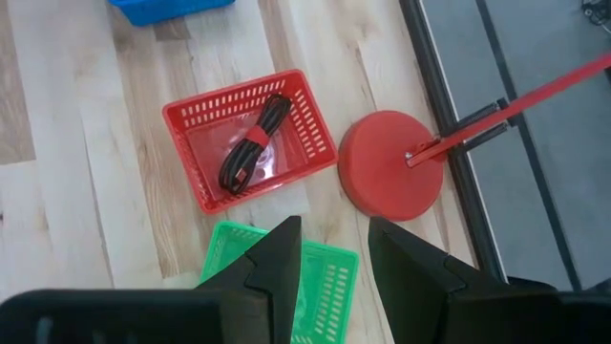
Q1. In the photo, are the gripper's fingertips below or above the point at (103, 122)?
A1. below

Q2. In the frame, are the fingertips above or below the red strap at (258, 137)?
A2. below

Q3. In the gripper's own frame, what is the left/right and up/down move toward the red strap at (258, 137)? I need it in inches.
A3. 2.5in left and 1.1in down

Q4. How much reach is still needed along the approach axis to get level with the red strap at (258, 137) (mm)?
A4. 240mm

